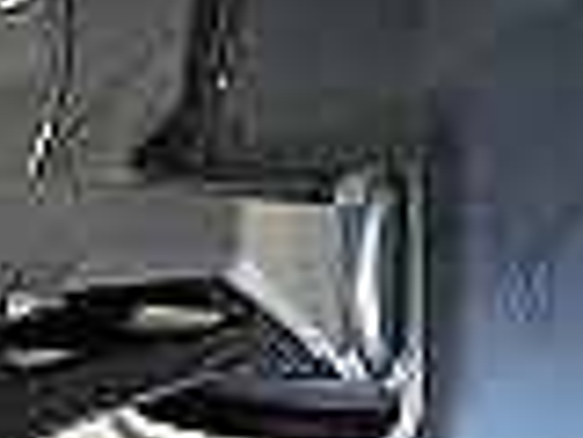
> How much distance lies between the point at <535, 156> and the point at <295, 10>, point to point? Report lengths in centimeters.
roughly 23.5 cm
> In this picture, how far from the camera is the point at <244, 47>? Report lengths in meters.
roughly 0.522 m
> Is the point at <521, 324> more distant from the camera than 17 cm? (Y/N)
Y
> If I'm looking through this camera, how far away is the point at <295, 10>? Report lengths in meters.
roughly 0.512 m
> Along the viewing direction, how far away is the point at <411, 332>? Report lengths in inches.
roughly 15.0 in
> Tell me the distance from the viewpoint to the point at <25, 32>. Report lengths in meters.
roughly 0.576 m
